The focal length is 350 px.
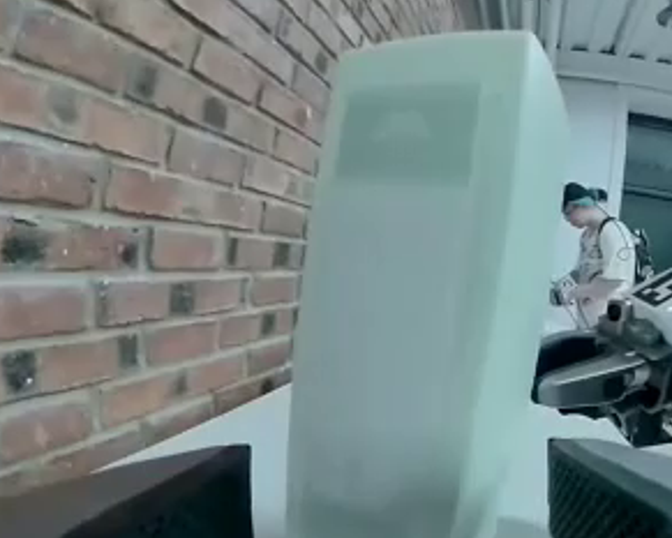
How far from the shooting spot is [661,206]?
2194 millimetres

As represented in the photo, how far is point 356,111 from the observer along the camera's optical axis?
0.074m

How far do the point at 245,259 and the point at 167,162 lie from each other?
187 mm

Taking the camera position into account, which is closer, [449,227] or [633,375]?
[449,227]

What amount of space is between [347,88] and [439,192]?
1.29 inches

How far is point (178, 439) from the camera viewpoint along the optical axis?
408mm

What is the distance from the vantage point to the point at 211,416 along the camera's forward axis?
502mm

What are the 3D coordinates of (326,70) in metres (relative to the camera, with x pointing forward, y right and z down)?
(0.609, -0.029, -0.369)

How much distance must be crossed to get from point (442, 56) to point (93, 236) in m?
0.375

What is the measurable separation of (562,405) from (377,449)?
0.227m

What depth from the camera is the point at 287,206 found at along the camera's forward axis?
59.8cm

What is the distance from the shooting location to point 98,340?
346 millimetres

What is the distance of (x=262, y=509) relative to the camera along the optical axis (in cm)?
30.9

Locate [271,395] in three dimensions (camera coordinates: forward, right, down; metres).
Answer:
(0.573, -0.112, 0.211)

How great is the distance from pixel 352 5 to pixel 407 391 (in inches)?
31.10

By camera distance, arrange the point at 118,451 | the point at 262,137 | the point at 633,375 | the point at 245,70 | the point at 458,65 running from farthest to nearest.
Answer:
the point at 262,137
the point at 245,70
the point at 118,451
the point at 633,375
the point at 458,65

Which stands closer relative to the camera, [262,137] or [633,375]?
[633,375]

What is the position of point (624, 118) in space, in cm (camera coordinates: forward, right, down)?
(211.2, 230.6, -129.1)

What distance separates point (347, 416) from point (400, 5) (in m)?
1.053

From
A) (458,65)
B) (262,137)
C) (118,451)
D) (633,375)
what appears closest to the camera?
(458,65)

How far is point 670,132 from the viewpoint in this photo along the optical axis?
213.7 cm

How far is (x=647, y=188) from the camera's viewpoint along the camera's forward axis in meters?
2.253

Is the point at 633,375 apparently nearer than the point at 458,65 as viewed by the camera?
No
